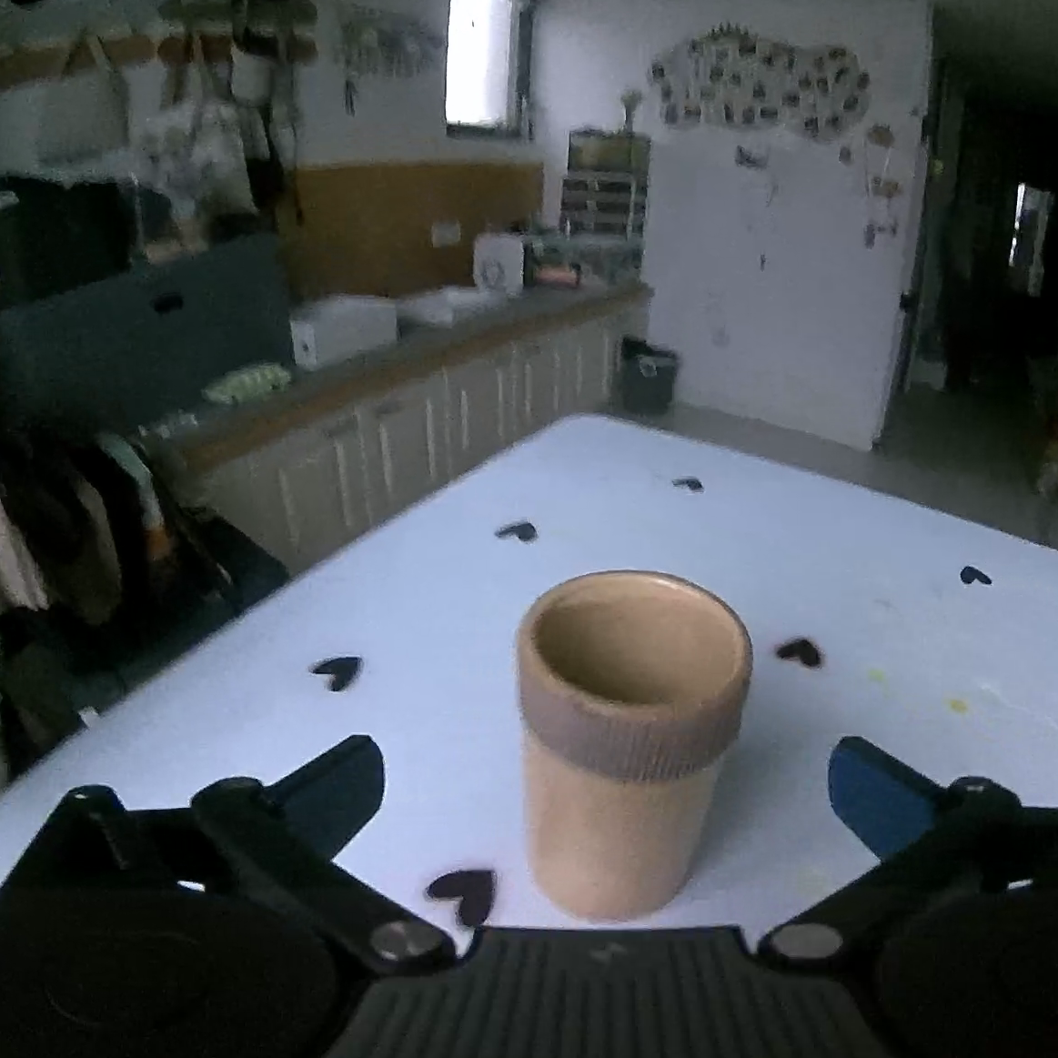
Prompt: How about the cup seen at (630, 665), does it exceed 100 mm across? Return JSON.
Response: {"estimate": false}

